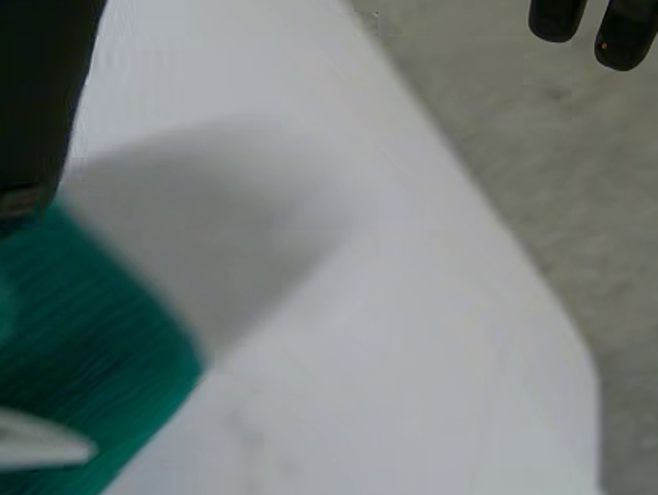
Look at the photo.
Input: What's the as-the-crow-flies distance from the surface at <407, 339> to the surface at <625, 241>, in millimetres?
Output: ~299 mm
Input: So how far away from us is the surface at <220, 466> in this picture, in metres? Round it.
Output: ~0.21 m
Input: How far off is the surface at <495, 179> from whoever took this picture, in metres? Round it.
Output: ~0.54 m
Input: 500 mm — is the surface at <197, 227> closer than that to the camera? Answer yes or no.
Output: yes
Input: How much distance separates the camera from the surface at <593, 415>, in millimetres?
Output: ~489 mm
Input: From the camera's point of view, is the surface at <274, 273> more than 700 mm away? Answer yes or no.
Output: no
